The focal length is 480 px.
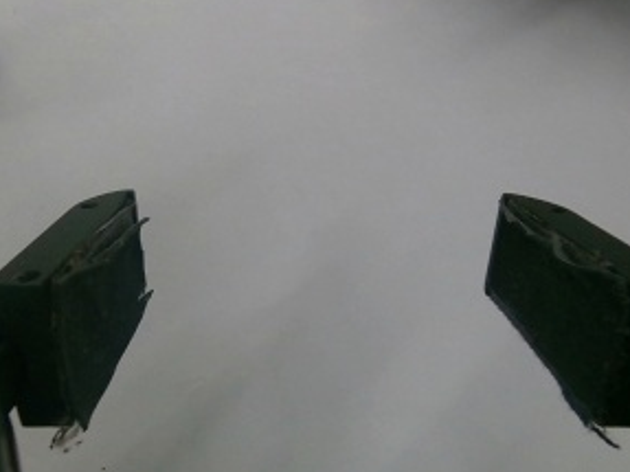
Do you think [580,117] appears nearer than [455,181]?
No

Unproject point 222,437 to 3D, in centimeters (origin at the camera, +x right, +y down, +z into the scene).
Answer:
(-2.8, 6.1, 14.3)

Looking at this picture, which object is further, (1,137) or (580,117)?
(580,117)

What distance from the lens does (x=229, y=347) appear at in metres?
0.158

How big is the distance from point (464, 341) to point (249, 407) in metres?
0.079

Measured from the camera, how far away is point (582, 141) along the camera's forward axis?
239 millimetres

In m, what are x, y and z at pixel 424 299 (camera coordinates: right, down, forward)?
(0.040, 0.023, 0.179)

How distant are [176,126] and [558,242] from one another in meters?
0.169

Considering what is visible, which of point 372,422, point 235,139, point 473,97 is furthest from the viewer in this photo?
point 473,97

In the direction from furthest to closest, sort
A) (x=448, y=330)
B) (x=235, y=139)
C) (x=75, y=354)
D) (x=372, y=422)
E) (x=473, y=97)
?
(x=473, y=97) > (x=235, y=139) > (x=448, y=330) > (x=372, y=422) > (x=75, y=354)

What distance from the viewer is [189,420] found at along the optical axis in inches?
5.66

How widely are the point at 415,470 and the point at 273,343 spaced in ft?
0.192

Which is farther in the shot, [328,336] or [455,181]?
[455,181]

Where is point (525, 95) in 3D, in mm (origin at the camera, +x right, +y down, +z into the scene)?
(109, -73, 253)

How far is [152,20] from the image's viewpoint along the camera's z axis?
0.807 feet

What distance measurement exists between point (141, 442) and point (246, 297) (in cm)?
5.7

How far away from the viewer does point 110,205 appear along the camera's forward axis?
0.294 feet

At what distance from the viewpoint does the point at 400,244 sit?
0.190m

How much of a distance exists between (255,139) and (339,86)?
5.6 cm

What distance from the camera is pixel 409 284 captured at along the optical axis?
0.594ft

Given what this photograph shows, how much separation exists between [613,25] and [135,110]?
28.8 cm

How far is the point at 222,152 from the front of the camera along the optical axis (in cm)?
20.3

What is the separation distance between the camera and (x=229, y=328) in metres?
0.162
